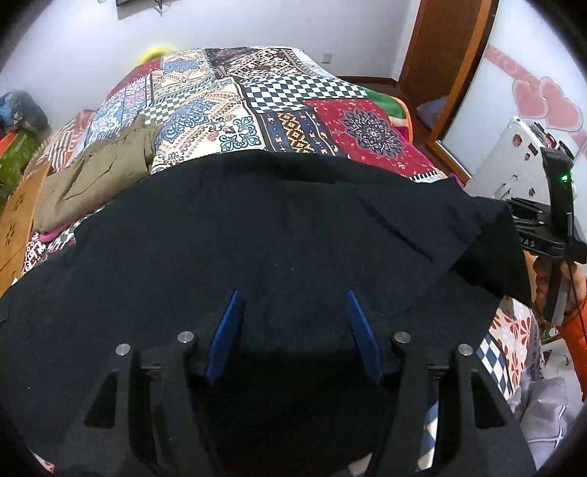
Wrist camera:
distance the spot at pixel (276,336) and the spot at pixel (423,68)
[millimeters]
2310 millimeters.
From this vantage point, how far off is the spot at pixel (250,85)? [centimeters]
32.8 centimeters.
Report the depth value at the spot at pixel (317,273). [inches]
5.6 inches.
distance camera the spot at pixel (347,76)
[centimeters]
162.3 centimeters.
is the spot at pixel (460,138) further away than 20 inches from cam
Yes.
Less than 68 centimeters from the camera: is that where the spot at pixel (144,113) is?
Yes.
